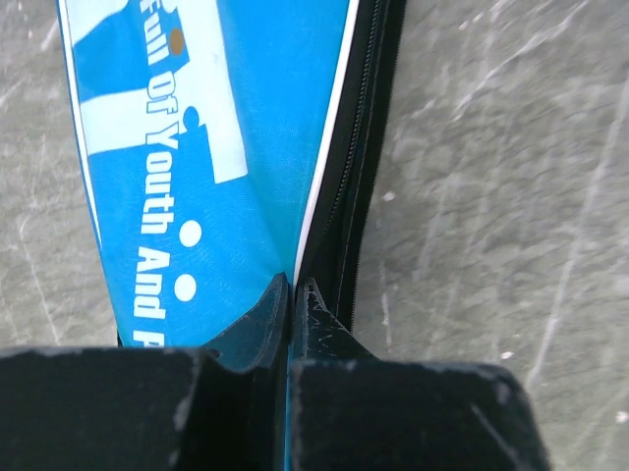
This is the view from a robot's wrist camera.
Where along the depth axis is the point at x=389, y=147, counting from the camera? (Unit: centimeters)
25 centimeters

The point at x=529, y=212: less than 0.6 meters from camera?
yes

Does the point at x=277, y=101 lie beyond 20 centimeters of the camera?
no

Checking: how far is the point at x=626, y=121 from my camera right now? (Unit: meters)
0.26 meters

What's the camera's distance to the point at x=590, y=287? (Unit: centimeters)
27 centimeters

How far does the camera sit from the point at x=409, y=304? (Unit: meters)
0.26 meters

